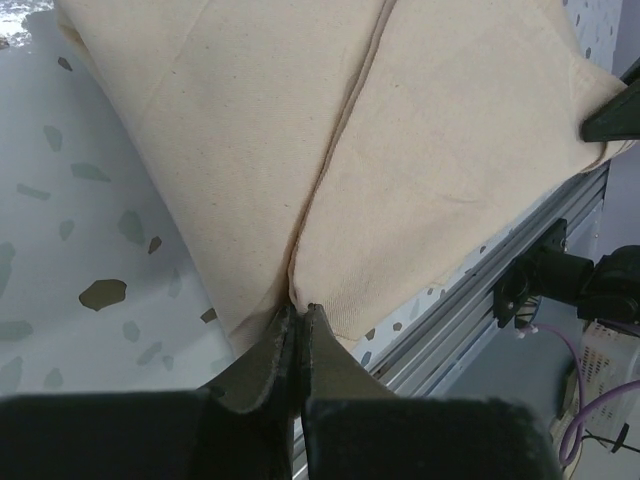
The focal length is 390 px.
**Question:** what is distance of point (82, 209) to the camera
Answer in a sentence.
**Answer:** Measured from the camera, point (82, 209) is 160 millimetres away.

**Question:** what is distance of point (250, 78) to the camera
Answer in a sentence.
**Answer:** Measured from the camera, point (250, 78) is 147 millimetres away.

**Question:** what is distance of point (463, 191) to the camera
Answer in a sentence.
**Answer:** Measured from the camera, point (463, 191) is 209 millimetres away.

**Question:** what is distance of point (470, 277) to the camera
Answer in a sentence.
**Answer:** Measured from the camera, point (470, 277) is 424 millimetres away.

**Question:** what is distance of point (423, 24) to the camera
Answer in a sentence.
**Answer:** Measured from the camera, point (423, 24) is 191 millimetres away.

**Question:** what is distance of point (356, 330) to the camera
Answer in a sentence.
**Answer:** Measured from the camera, point (356, 330) is 170 millimetres away.

